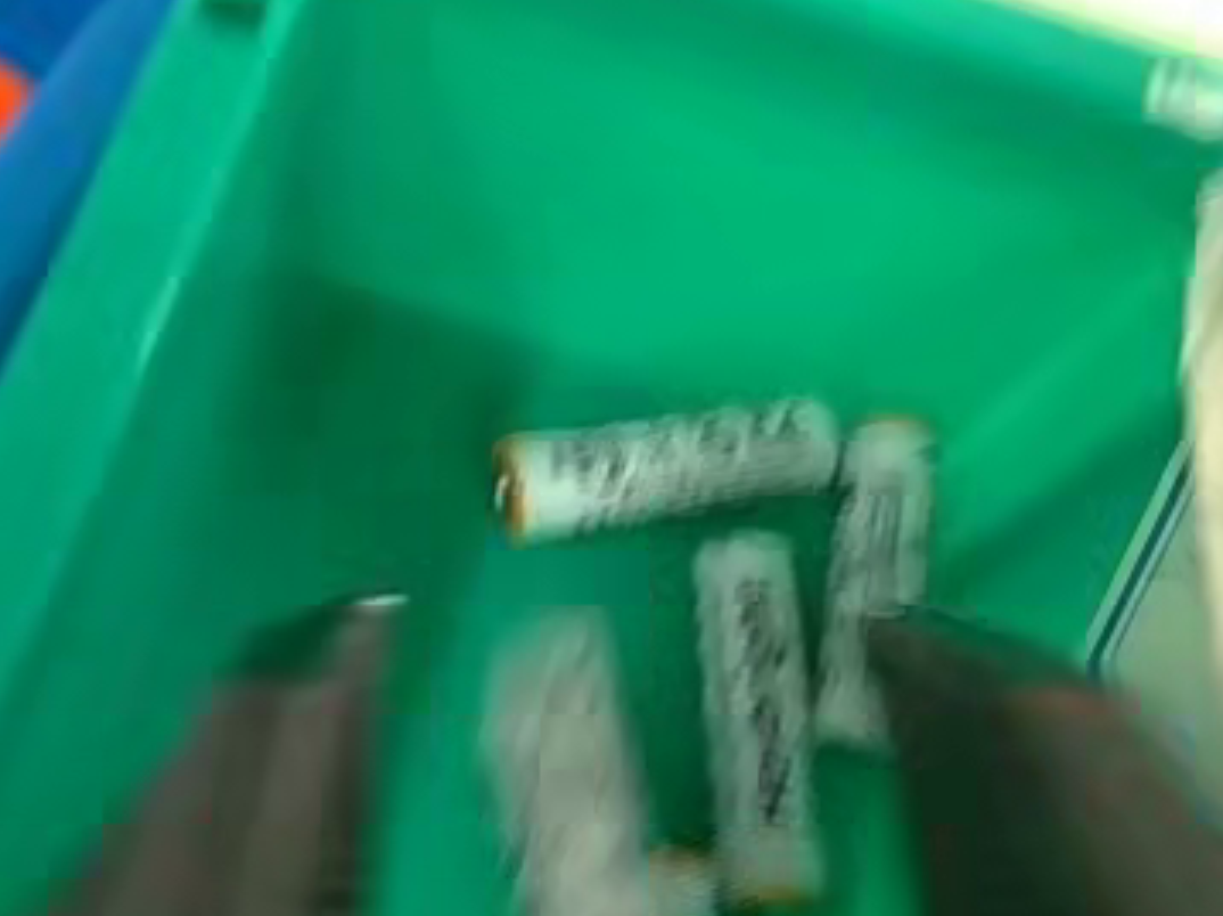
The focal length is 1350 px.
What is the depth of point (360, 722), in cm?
8.0
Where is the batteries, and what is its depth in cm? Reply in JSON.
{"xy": [664, 466], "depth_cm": 18.8}
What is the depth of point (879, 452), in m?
0.20
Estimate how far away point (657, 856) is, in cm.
17.4
